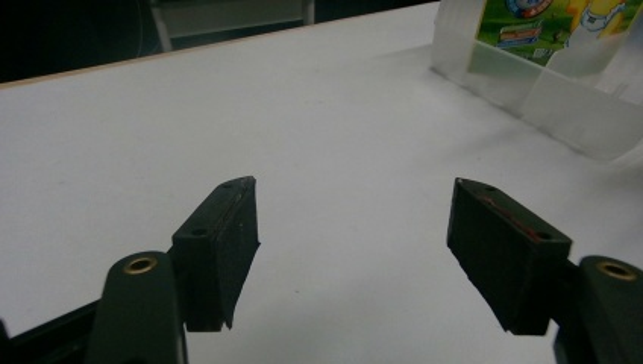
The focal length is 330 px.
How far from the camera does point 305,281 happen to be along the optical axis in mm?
186

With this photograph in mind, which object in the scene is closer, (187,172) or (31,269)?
(31,269)

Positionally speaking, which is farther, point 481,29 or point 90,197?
point 481,29

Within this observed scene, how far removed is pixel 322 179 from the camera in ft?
0.807

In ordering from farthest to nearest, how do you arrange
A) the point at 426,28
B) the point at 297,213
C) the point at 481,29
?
the point at 426,28 > the point at 481,29 > the point at 297,213

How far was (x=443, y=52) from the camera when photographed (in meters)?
0.362

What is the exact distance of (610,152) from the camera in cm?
26.3

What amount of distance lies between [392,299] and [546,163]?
190 millimetres

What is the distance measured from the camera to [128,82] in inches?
13.51

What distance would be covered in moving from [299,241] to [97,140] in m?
0.198

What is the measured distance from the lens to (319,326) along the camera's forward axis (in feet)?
0.549

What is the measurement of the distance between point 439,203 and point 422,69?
219 mm

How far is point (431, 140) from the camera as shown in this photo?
286mm

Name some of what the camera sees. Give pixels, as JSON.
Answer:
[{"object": "clear plastic holder", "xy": [531, 87]}]

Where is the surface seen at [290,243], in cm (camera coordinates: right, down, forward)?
(-1.9, 3.8, 20.4)

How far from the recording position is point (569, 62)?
30.7 centimetres

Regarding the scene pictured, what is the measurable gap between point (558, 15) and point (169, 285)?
0.394 meters

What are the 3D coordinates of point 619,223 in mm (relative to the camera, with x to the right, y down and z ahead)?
(205, 28, 224)
